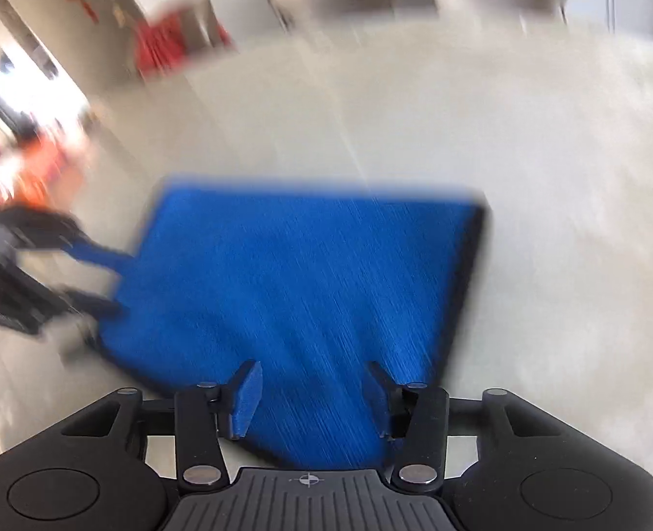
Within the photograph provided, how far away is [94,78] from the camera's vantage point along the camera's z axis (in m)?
2.209

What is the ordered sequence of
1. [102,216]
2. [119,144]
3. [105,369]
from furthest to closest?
[119,144] → [102,216] → [105,369]

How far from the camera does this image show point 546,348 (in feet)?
0.526

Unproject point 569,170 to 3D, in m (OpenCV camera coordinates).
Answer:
(0.178, -0.073, 0.218)

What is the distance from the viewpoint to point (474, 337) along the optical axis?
7.12 inches

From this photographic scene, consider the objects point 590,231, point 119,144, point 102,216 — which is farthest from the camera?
point 119,144

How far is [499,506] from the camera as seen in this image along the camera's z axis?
45mm

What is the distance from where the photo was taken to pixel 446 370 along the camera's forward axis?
17.6cm

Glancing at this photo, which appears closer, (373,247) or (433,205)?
(373,247)

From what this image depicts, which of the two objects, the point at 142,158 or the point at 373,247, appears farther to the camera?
the point at 142,158

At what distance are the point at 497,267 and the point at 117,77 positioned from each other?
320.8 cm

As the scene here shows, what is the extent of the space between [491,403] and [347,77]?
0.430 metres

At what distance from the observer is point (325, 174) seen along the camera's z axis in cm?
31.0

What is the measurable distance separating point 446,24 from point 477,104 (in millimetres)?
252

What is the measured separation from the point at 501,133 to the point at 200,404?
29.2 cm

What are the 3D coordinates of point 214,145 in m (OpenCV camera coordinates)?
(-0.141, -0.155, 0.433)

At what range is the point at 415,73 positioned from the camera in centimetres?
36.5

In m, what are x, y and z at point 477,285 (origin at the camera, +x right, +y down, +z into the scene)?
(0.087, 0.010, 0.197)

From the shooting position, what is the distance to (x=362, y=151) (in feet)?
1.021

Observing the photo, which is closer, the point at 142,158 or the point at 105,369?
the point at 105,369

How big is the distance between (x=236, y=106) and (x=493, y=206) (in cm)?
40.4

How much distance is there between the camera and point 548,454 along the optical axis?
5.4 centimetres

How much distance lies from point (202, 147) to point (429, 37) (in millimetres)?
347
